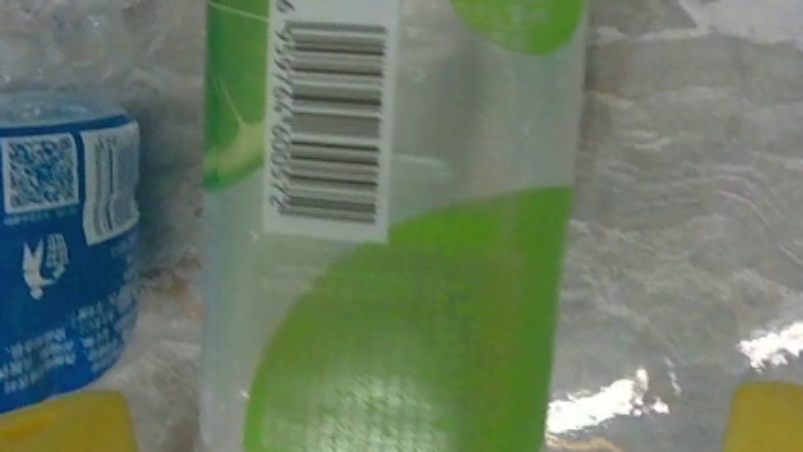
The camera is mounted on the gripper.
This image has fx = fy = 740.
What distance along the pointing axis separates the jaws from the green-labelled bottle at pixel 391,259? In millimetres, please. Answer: 11 millimetres in the pointing direction.
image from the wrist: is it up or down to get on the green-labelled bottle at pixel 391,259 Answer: Looks like up.
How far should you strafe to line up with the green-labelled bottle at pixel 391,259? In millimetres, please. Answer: 5 millimetres left or so.
